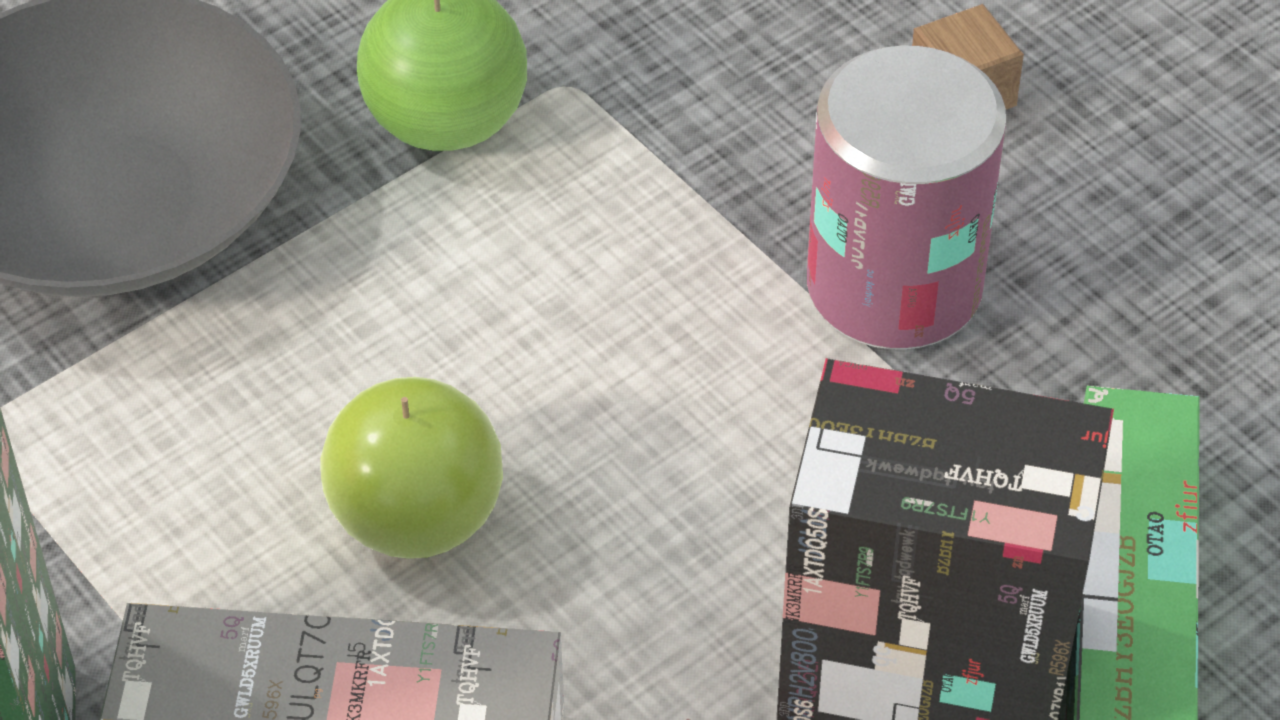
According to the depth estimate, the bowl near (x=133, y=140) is 1264 millimetres from the camera.
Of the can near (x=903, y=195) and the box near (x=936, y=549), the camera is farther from the can.
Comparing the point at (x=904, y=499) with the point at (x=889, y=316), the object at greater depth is the point at (x=889, y=316).
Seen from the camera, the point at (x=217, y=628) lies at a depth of 1039 millimetres.
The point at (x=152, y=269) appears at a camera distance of 1163 millimetres.
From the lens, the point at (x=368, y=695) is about 1021 millimetres away.
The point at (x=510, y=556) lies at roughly 1129 millimetres from the camera.
